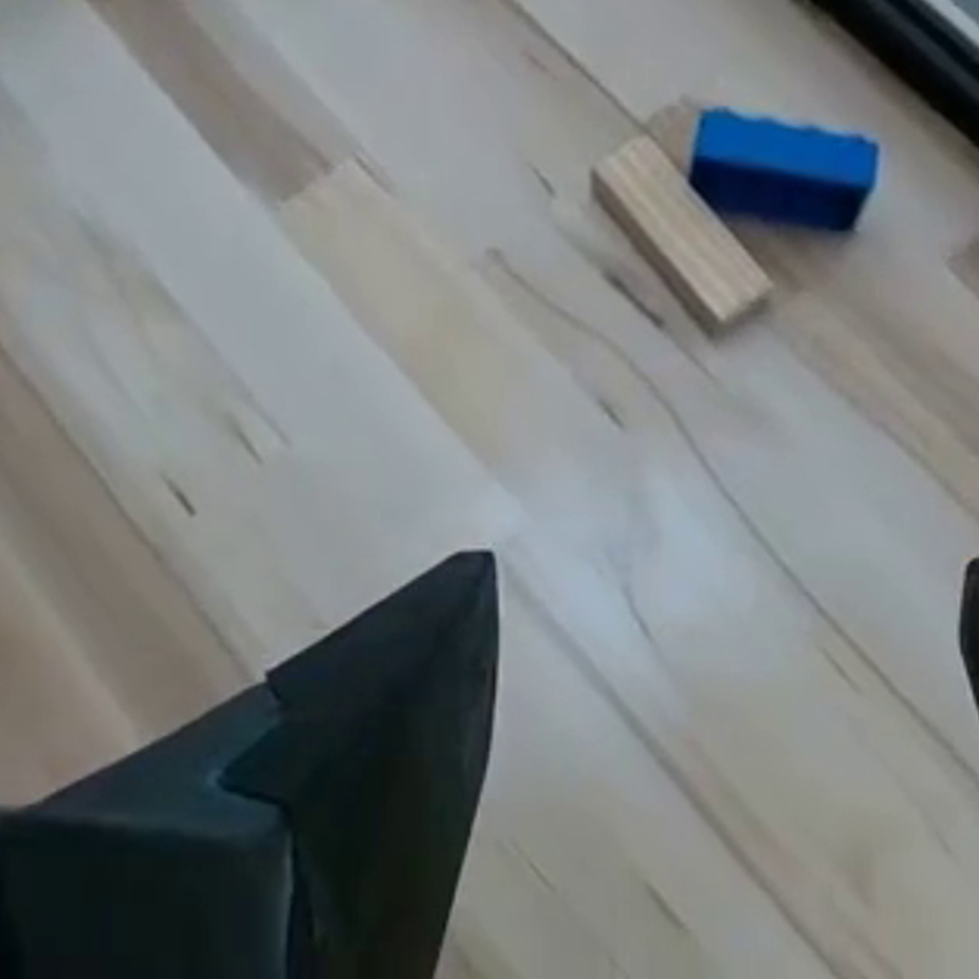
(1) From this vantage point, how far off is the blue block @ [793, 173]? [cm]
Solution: 34.8 centimetres
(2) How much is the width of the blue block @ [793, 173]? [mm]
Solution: 34 millimetres
